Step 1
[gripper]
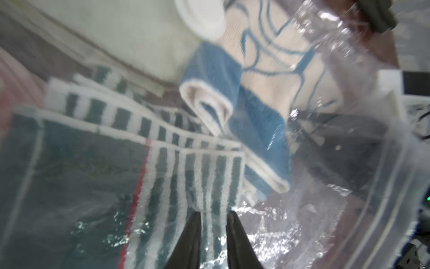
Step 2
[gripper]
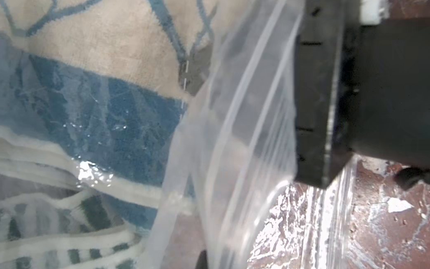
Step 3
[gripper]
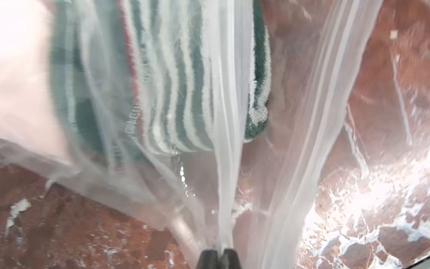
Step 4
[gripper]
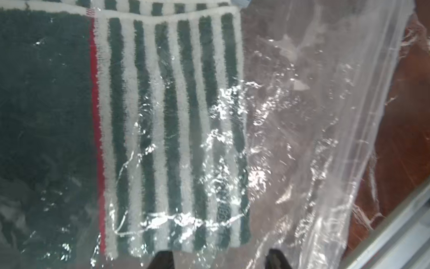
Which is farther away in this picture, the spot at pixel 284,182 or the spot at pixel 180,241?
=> The spot at pixel 284,182
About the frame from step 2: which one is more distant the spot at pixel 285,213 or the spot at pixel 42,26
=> The spot at pixel 285,213
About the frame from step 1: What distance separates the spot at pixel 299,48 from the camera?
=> 8.4 in
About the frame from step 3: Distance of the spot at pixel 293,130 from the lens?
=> 9.3 in
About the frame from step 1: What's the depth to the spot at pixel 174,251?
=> 2.5 in
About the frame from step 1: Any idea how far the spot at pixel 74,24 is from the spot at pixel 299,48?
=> 10.1 in
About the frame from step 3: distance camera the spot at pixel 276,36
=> 9.0 in
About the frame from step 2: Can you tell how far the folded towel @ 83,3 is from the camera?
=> 6.0 in
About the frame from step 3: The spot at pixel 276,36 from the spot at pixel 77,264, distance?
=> 11.9 in
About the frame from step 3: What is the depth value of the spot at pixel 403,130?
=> 8.4 in
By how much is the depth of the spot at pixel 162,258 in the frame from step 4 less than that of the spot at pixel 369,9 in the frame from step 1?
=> 9.1 in
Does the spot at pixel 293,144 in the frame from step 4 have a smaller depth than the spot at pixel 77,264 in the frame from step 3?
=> Yes
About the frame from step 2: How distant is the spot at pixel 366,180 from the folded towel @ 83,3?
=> 8.1 in
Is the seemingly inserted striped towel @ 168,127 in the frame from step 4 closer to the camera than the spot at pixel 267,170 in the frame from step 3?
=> Yes
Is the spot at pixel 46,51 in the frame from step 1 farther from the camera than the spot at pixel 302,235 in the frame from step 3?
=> No
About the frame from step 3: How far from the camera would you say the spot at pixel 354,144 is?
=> 8.8 in
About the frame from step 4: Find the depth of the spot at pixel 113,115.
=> 6.3 in
